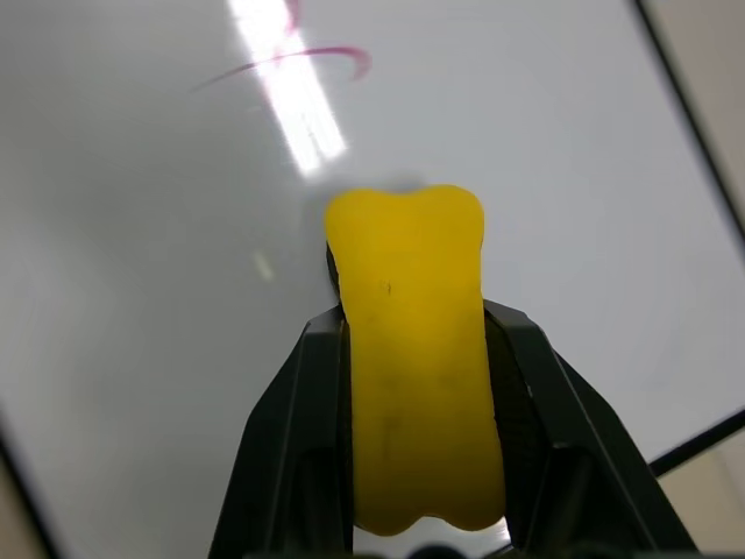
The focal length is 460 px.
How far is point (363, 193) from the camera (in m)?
0.096
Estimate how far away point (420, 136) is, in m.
0.118
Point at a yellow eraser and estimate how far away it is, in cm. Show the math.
Location: (406, 245)
Edges: (402, 193), (427, 515)
Size in the image = sqrt((427 - 402)**2 + (515 - 193)**2) = 323 px
Physical size ~ 5.9 cm
Distance = focal length * physical size / size in the image = 460 * 5.9 / 323 = 8.4 cm
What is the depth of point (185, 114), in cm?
10.6
